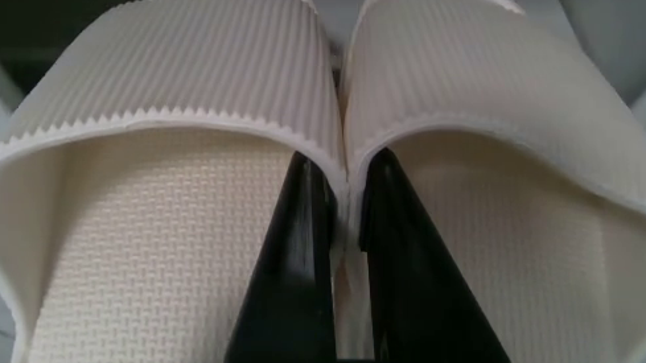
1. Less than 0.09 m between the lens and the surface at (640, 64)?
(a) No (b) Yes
a
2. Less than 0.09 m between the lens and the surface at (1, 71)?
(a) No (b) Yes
a
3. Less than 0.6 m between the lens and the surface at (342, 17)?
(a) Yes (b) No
a
